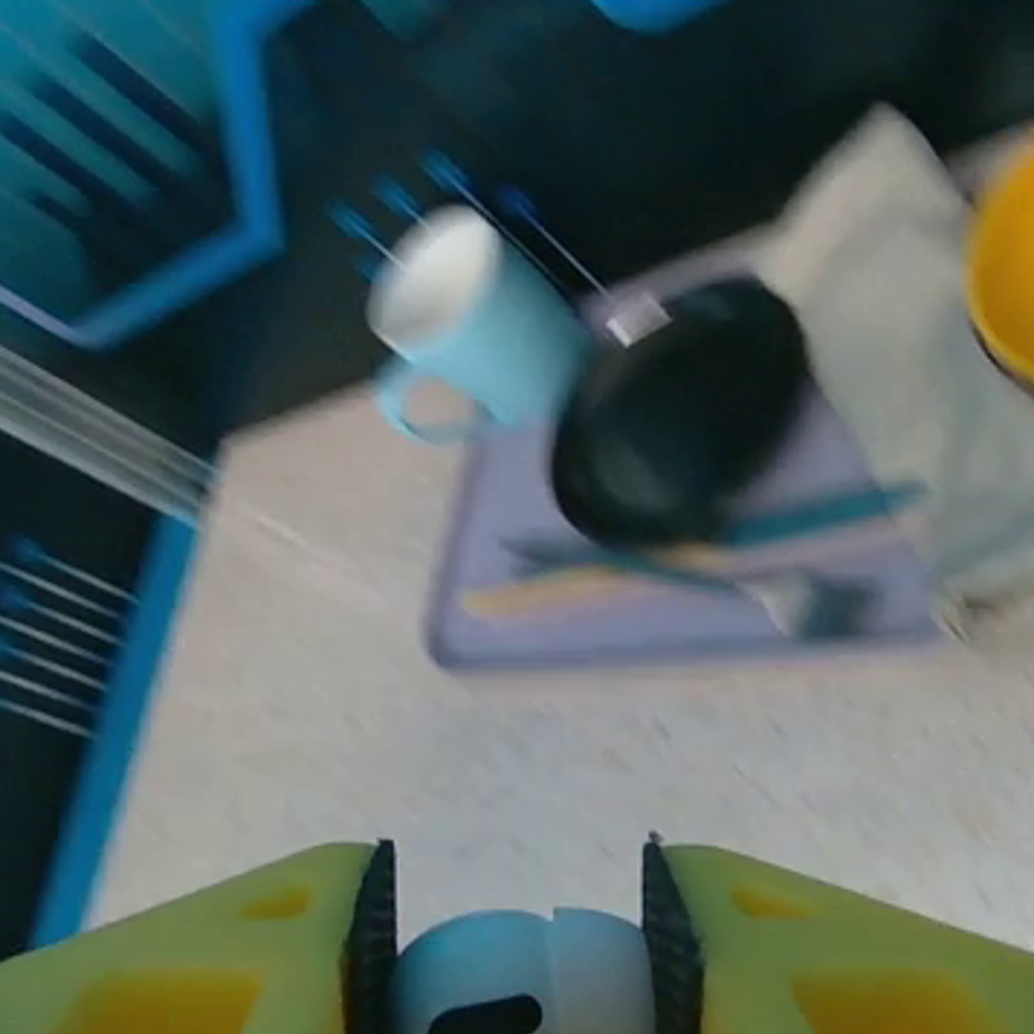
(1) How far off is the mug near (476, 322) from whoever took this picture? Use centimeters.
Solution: approximately 57.5 cm
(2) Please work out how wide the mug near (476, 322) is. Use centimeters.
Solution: approximately 11.8 cm
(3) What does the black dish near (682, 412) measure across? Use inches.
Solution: approximately 5.8 in
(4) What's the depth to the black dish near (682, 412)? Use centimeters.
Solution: approximately 56.5 cm
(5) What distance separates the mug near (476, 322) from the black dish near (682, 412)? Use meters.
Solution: approximately 0.113 m
